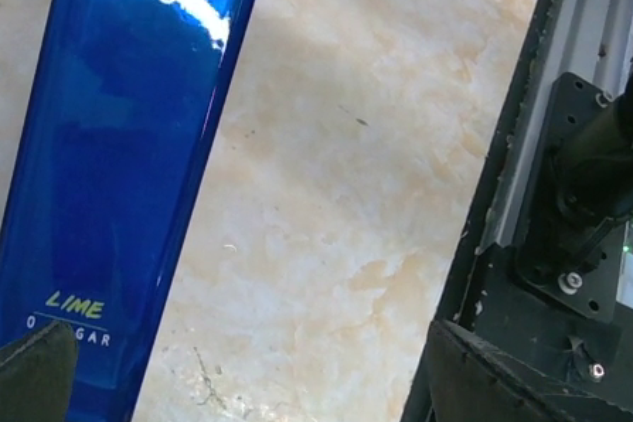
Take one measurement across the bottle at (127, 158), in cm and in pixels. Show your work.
Actual span ≈ 5.9 cm
Endpoints: (23, 131), (199, 178)
Span in pixels = √((199 − 23)² + (178 − 131)²) = 182 px
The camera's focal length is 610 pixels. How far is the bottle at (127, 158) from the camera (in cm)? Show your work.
Depth = focal length × actual span ÷ span in pixels = 610 × 5.9 ÷ 182 = 19.8 cm
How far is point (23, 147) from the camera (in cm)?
19.8
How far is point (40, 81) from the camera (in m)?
0.193
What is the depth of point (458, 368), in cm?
12.7
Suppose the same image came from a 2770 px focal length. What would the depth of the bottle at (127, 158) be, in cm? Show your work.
Depth = focal length × actual span ÷ span in pixels = 2770 × 5.9 ÷ 182 = 89.8 cm
